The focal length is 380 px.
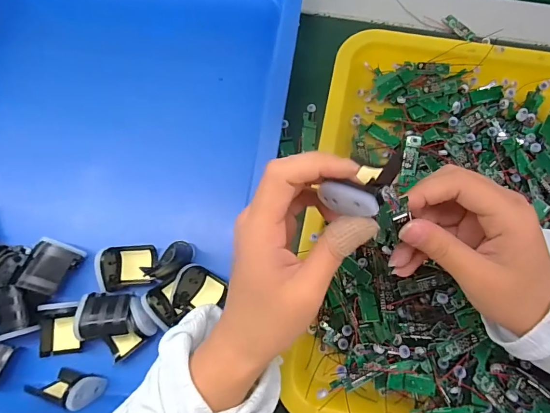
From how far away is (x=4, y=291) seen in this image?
0.348 metres

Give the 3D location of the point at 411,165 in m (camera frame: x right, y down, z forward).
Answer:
(0.119, -0.036, 0.312)

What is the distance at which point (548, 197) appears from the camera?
0.283 meters

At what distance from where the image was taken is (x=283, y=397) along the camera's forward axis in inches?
11.23

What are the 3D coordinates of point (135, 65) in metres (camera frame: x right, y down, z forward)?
(-0.153, -0.162, 0.461)

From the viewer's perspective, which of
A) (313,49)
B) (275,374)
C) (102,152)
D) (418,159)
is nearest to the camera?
(275,374)

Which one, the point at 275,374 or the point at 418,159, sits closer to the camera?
the point at 275,374

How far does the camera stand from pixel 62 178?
47.0 centimetres

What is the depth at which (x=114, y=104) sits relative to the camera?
0.473 meters

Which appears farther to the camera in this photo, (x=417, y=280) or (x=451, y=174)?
(x=417, y=280)

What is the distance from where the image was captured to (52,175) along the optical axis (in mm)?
467

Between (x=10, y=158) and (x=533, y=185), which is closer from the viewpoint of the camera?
(x=533, y=185)

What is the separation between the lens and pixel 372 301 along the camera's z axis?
28.0 cm

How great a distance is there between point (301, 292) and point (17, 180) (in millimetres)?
385

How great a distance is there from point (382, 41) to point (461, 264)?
0.240 metres

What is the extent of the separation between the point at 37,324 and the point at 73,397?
7.2 centimetres

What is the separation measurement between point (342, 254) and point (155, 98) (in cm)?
36.1

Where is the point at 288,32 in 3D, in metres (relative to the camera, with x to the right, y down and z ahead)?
(0.014, -0.157, 0.341)

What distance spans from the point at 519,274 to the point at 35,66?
489 mm

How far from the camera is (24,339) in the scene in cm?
35.4

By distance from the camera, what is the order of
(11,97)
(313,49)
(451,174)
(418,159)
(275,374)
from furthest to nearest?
(11,97) → (313,49) → (418,159) → (275,374) → (451,174)

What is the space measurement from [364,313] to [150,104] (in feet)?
1.157

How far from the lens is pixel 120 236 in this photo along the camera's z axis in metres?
0.487
